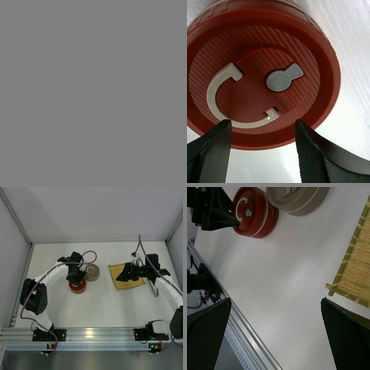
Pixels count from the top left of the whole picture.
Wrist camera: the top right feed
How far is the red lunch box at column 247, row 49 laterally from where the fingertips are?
left: 0.9cm
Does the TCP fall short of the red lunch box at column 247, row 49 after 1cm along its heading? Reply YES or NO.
YES
